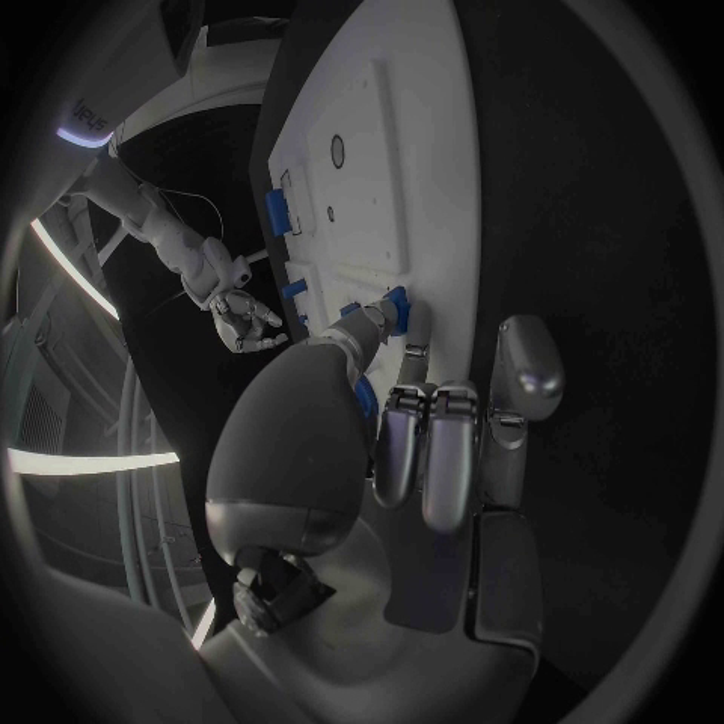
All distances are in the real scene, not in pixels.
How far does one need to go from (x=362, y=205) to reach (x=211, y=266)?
384 mm

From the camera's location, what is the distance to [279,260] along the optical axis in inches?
19.34

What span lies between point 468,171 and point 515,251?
0.038m

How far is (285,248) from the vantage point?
405mm

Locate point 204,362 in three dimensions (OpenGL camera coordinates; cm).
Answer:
(-111.5, 1.4, -116.5)

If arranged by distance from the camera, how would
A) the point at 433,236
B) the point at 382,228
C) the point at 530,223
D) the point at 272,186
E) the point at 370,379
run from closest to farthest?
1. the point at 530,223
2. the point at 433,236
3. the point at 382,228
4. the point at 370,379
5. the point at 272,186

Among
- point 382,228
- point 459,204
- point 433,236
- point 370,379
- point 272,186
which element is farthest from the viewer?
point 272,186

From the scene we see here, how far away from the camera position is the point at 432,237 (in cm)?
10.8

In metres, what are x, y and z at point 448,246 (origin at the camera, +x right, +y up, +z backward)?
(0.046, 0.053, -0.101)

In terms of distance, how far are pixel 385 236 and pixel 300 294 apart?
0.260m

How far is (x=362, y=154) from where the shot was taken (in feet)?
0.360

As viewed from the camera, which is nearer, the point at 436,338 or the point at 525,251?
the point at 525,251

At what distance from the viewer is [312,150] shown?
153mm

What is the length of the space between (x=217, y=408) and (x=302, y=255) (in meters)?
1.438

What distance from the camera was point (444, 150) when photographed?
3.03 inches

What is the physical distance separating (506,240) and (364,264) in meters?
0.109

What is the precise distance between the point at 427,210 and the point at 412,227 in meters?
0.015

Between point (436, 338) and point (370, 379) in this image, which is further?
point (370, 379)

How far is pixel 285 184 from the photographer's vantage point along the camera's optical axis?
21.3 centimetres

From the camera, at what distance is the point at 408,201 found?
0.110 meters

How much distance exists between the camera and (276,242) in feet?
1.502

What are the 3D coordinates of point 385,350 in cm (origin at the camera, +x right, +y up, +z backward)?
(1.8, 1.1, -18.7)

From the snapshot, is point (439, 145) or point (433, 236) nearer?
point (439, 145)
